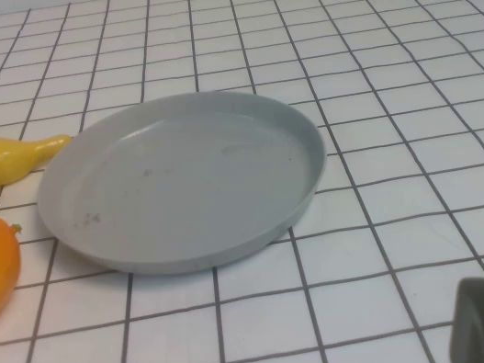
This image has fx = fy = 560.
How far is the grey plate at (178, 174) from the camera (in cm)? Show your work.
True size ~ 19.3 cm
Edge pixels: (39, 212), (325, 155)
Size in the image = sqrt((325 - 39)**2 + (212 - 155)**2) = 292 px
Distance from the camera = focal length * true size / size in the image = 560 * 19.3 / 292 = 37.0 cm
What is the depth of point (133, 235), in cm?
35.7
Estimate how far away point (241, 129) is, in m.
0.45
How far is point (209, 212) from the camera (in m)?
0.37
